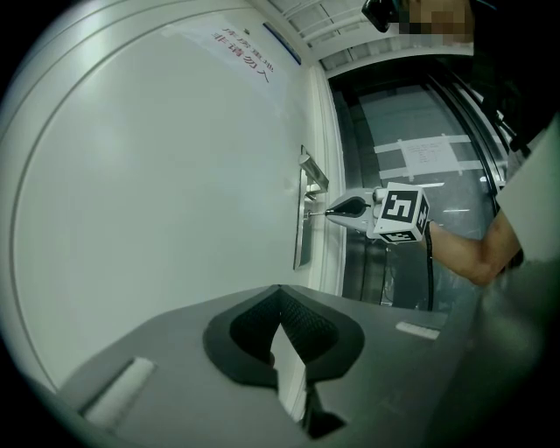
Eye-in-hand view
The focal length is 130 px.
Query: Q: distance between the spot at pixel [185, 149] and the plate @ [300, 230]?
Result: ~264 millimeters
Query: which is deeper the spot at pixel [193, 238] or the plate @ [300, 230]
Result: the plate @ [300, 230]
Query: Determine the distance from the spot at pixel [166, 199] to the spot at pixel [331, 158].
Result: ~468 millimeters
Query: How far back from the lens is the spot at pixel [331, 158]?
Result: ~420 millimeters
